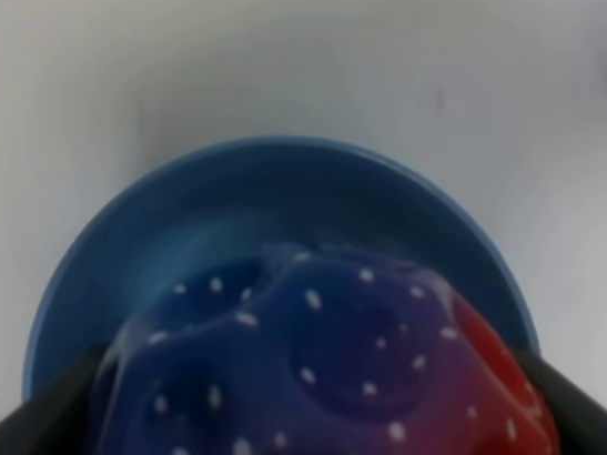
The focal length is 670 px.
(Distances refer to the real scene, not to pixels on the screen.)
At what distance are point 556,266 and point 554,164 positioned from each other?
0.100 feet

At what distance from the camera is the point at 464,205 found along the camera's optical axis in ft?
0.662

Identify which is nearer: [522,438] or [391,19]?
[522,438]

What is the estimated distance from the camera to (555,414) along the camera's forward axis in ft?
0.289

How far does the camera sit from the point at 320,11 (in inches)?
8.13

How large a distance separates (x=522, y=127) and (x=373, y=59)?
0.049 meters

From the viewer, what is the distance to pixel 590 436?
8.2 centimetres

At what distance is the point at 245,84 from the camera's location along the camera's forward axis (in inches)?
8.09

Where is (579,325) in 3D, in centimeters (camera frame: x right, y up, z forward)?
(8.1, -2.9, 20.0)

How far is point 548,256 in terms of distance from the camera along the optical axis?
0.201m

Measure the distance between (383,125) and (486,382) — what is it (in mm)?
130

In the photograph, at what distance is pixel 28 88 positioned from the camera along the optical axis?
207 millimetres

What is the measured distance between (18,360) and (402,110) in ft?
0.454

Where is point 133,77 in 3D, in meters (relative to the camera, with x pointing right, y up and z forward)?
(-0.052, 0.046, 0.206)

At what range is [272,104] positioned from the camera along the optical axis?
20.5 cm

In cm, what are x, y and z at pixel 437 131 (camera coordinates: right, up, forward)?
(4.0, 2.9, 20.4)

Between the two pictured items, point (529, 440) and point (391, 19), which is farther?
point (391, 19)

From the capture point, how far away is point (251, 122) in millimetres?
205

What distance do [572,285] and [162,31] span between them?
5.71 inches

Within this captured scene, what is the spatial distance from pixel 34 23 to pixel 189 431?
172 millimetres

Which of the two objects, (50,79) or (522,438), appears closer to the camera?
(522,438)
